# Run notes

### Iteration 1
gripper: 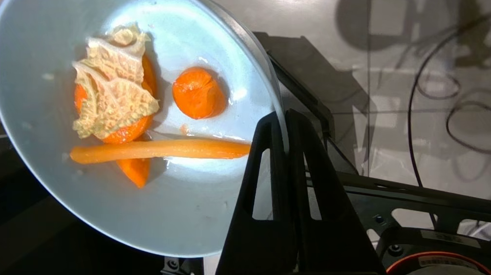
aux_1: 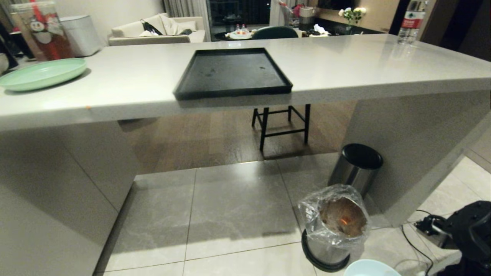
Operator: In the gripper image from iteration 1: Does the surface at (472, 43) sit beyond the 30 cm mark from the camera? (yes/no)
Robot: yes
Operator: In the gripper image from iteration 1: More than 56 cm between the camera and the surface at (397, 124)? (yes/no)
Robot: yes

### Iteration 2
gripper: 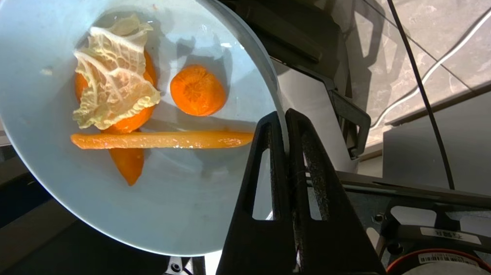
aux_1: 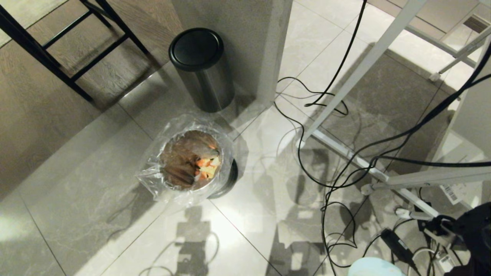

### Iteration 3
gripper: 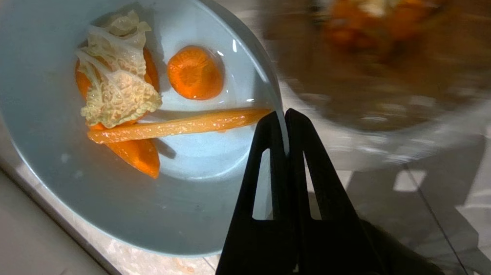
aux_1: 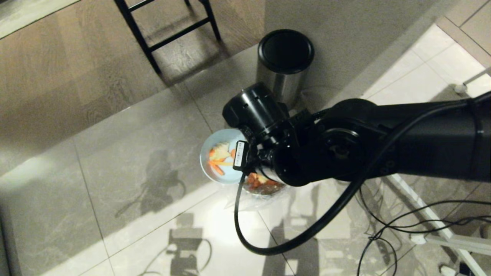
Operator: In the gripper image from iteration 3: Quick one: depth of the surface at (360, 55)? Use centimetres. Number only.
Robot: 52.0
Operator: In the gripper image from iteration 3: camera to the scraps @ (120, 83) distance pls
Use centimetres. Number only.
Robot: 14.1
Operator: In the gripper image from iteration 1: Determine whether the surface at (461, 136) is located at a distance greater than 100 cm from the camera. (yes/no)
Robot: no
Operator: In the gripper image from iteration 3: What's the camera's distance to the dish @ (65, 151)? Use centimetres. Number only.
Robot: 15.1
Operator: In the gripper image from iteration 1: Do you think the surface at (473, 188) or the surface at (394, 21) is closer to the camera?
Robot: surface at (394, 21)
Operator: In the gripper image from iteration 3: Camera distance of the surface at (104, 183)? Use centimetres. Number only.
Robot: 15.7
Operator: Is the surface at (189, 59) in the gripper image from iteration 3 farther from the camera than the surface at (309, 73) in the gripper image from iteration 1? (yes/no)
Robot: no
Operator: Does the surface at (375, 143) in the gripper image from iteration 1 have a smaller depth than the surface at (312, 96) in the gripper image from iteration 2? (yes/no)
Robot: no
